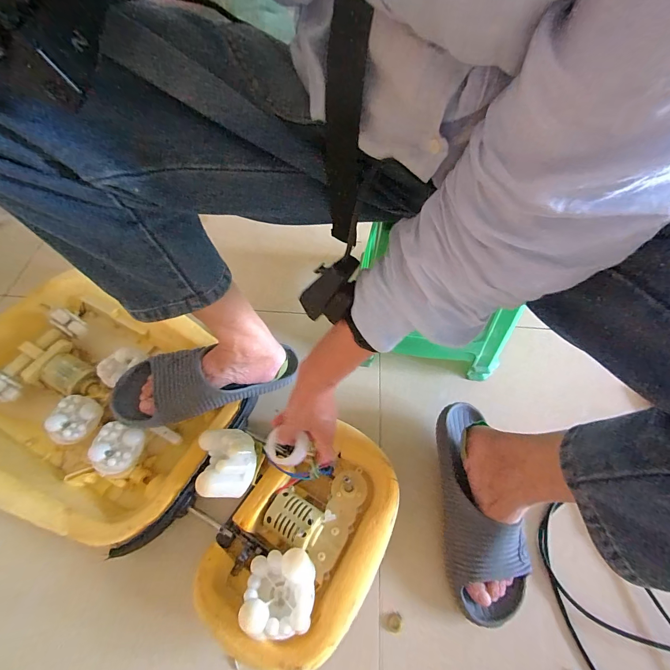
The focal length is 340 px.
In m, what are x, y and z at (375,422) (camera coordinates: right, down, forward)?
(0.073, 0.157, 0.611)

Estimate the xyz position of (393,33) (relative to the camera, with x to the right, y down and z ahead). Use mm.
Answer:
(37, -191, 217)

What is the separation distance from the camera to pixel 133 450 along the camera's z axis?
506mm

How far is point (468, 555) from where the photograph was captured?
1.529 ft

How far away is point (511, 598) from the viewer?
46.3 cm

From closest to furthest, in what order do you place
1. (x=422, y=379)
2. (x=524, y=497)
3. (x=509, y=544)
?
1. (x=524, y=497)
2. (x=509, y=544)
3. (x=422, y=379)

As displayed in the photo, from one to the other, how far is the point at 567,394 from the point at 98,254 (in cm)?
75.1

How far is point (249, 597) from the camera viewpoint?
0.387 metres

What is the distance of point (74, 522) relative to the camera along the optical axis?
1.548ft

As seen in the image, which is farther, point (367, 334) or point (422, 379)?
point (422, 379)

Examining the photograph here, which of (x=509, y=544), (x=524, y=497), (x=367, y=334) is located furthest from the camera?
(x=509, y=544)

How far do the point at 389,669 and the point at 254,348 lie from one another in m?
0.451

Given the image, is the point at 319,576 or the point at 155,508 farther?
the point at 155,508

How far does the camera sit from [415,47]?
21.0cm

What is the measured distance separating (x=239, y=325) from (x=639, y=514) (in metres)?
0.431

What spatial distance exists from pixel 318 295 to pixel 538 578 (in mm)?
505

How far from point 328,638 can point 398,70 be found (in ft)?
1.768

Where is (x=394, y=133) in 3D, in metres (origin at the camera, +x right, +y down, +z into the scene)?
(0.045, -0.150, 0.255)

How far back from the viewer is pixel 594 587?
0.487 metres

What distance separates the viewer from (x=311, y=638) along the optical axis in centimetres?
38.5

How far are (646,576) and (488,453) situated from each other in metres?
0.194

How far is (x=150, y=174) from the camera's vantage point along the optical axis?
0.259 m
